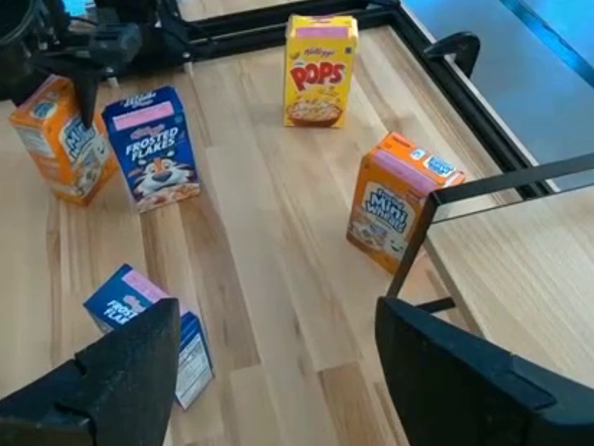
Query: Would cropping away the right half of this picture keep the orange box at (401, 172) in view?
Result: no
Query: If the image centre were the origin and the x-axis pointed right, would the orange box at (401, 172)'s x value be negative or positive?
Result: positive
